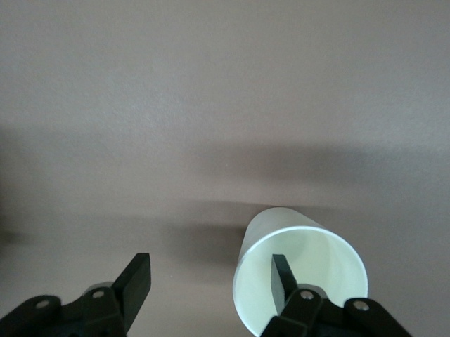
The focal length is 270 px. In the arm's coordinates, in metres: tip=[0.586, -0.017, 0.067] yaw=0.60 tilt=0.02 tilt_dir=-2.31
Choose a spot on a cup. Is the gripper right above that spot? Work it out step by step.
Cup: pixel (324, 261)
Where the gripper would land: (217, 234)
Gap right in the picture ≈ 0.084 m
Gap up in the picture ≈ -0.012 m
Picture right, in the arm's axes = (cos(yaw), sin(yaw)) = (cos(0.60), sin(0.60)) = (0.825, 0.565)
Picture up, in the arm's axes = (-sin(yaw), cos(yaw)) = (-0.565, 0.825)
Move = gap right * picture right + gap up * picture up = 0.084 * (0.825, 0.565) + (-0.012) * (-0.565, 0.825) = (0.076, 0.038) m
Target = tip + move = (0.586, -0.017) + (0.076, 0.038) = (0.662, 0.021) m
Distance to move = sqrt(0.076^2 + 0.038^2) = 0.085 m
Lined up (within 0.02 m)? 0.085 >= 0.02, so no
